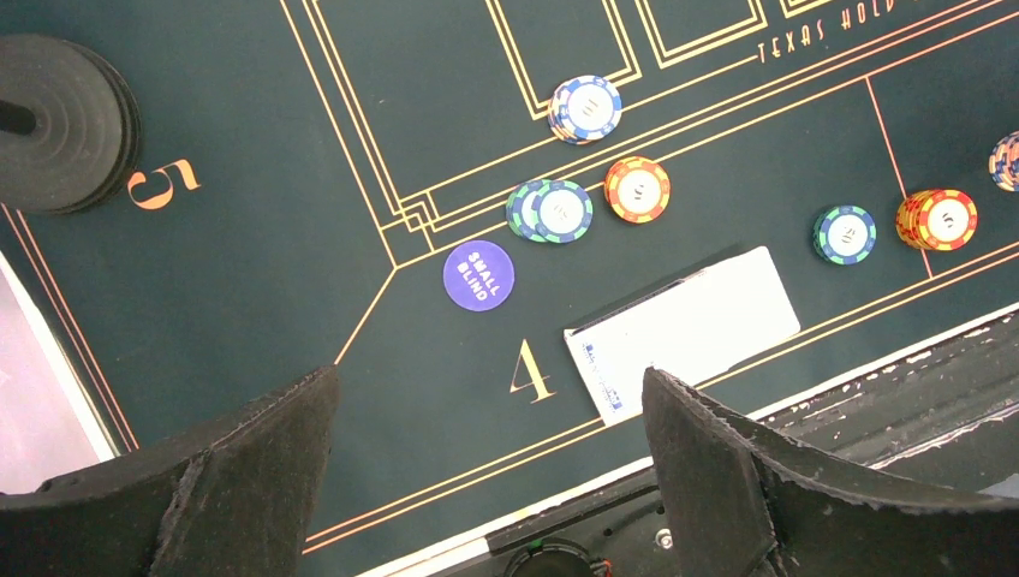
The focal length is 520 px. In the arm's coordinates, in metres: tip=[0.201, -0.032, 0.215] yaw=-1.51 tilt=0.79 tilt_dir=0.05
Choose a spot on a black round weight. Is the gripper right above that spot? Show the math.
Black round weight: pixel (69, 107)
Going straight down, the gripper lands at: (496, 313)
Gap right in the image ~ -0.262 m
Gap up in the image ~ 0.126 m
Image right, in the arm's axes = (cos(yaw), sin(yaw)) = (cos(-1.51), sin(-1.51)) = (0.061, -0.998)
Image up, in the arm's axes = (-sin(yaw), cos(yaw)) = (0.998, 0.061)
Move = gap right * image right + gap up * image up = -0.262 * (0.061, -0.998) + 0.126 * (0.998, 0.061) = (0.110, 0.269) m
Goal = tip + move = (0.201, -0.032) + (0.110, 0.269) = (0.311, 0.237) m
Distance to move = sqrt(0.110**2 + 0.269**2) = 0.291 m
Lined up (within 0.02 m)? 0.291 >= 0.02, so no
